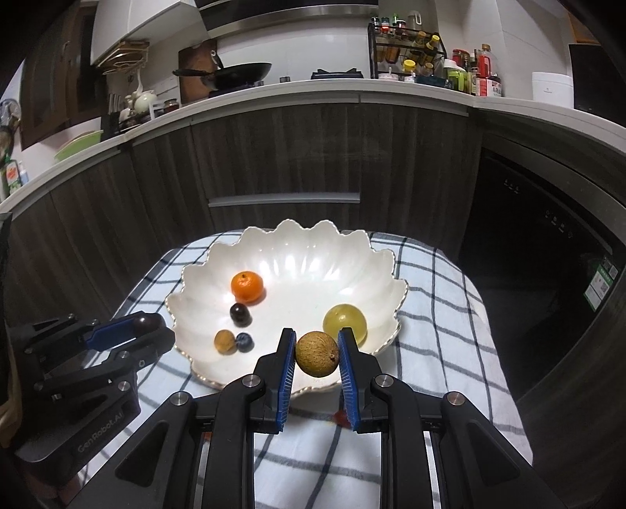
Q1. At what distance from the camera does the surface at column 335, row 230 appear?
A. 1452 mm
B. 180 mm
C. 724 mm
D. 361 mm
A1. D. 361 mm

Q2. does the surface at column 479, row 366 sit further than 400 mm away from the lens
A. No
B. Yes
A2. A. No

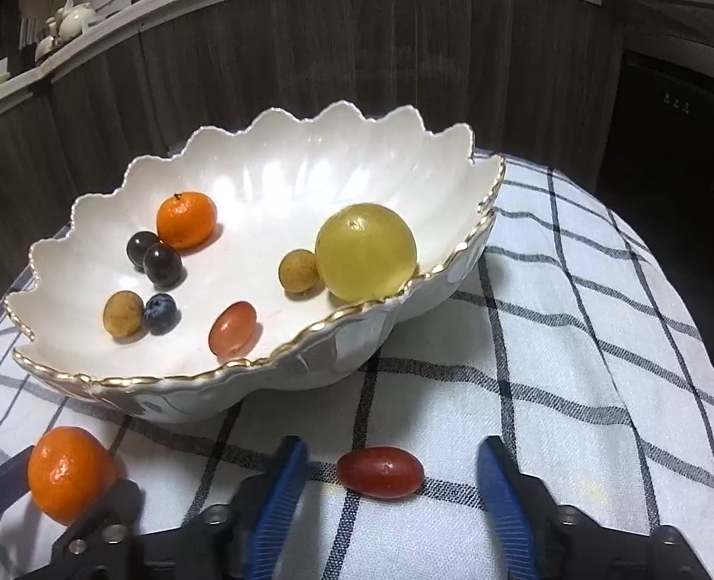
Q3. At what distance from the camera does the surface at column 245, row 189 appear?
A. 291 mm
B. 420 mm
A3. A. 291 mm

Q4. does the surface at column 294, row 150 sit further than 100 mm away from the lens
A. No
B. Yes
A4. B. Yes

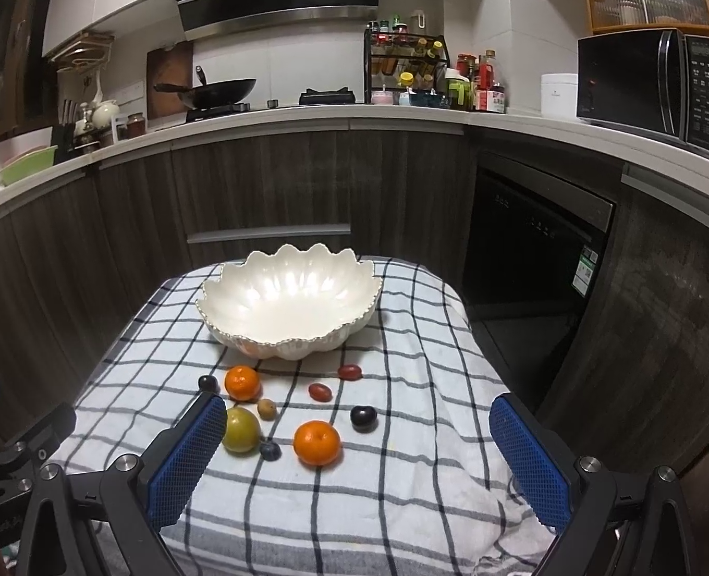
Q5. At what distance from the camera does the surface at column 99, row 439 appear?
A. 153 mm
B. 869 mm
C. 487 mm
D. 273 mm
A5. D. 273 mm

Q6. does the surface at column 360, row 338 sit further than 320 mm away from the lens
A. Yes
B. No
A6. A. Yes

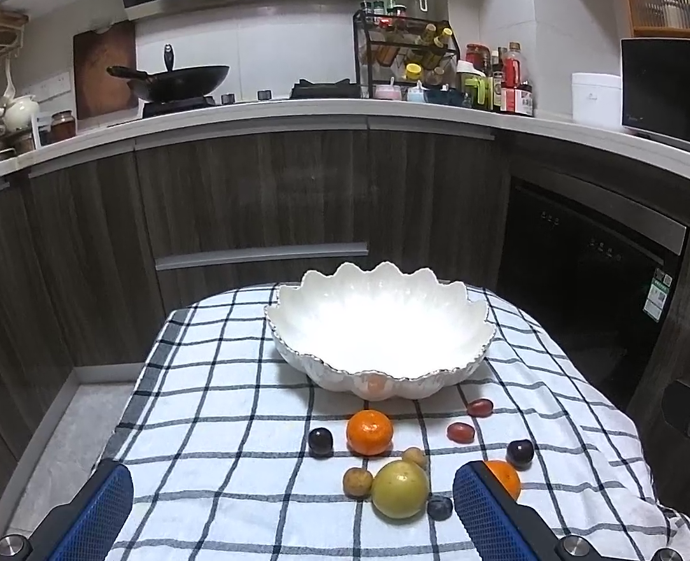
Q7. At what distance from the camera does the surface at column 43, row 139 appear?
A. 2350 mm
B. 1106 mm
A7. B. 1106 mm

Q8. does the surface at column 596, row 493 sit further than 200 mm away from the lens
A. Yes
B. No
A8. A. Yes

